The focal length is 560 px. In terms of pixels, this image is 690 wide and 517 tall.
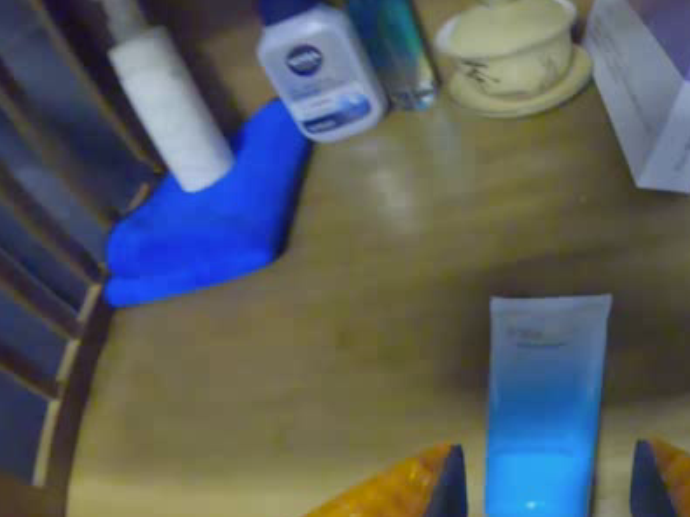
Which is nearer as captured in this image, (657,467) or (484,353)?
(657,467)

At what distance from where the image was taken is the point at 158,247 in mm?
334

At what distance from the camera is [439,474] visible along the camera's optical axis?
122 mm

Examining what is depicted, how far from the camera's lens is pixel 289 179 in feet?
1.144

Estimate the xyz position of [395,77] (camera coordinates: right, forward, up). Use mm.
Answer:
(27, 353, 135)

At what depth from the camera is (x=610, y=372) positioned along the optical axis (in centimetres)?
18.4

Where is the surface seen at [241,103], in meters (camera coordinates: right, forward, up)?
(-0.084, 0.403, 0.126)

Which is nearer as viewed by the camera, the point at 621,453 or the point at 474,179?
the point at 621,453

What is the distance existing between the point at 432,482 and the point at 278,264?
0.209m

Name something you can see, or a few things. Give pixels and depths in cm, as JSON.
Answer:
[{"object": "blue cloth", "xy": [208, 220], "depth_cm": 33.1}, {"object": "slim blue bottle", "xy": [383, 16], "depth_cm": 31.6}, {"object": "squat white bottle", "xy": [317, 65], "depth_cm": 32.6}, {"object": "tube", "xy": [545, 423], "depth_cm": 16.1}, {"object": "lidded cup", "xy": [510, 46], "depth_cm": 26.5}, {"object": "white pump bottle", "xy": [159, 82], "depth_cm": 34.1}]

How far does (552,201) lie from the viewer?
0.836 ft

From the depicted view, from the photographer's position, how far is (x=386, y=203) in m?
0.309

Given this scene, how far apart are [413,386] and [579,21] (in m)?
0.280

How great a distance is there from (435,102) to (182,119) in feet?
0.572

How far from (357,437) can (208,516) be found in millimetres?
87

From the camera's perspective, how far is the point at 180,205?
366mm

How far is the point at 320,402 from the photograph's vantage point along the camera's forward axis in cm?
23.8

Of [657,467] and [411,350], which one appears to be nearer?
[657,467]
